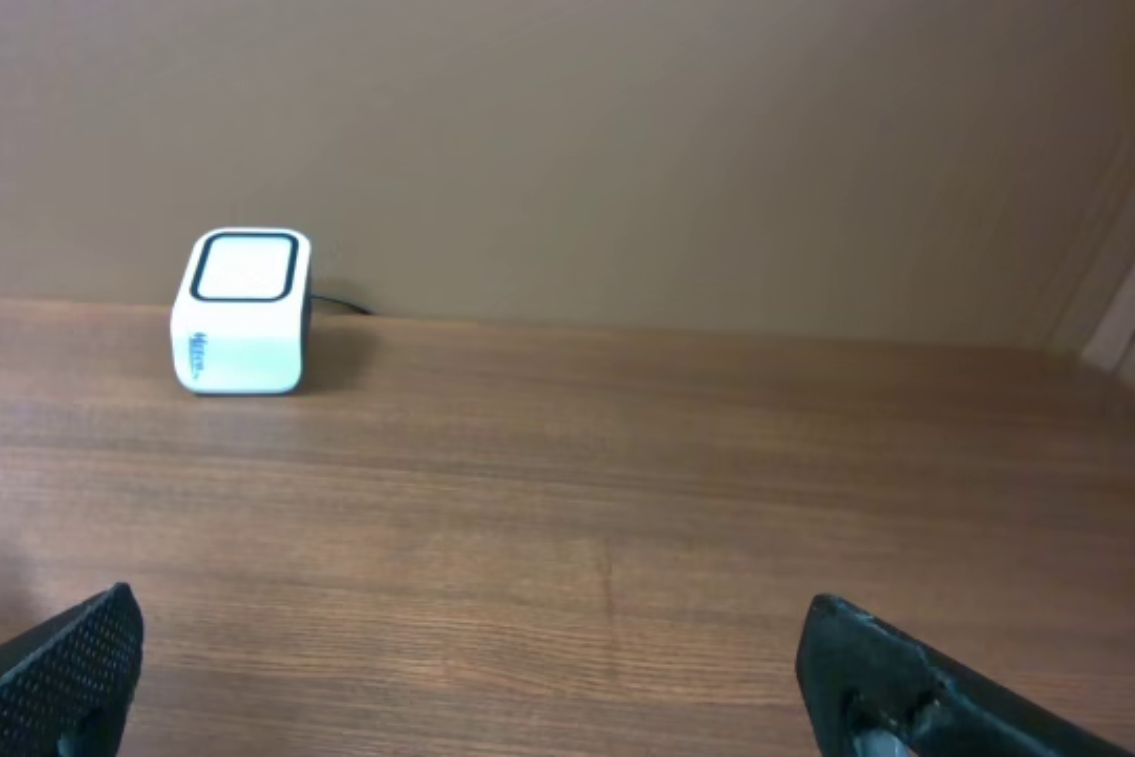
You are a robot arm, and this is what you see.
Query: Could a parallel gripper set to 5in close around the white scanner? Write 1 for yes and 0 for no.
Result: 1
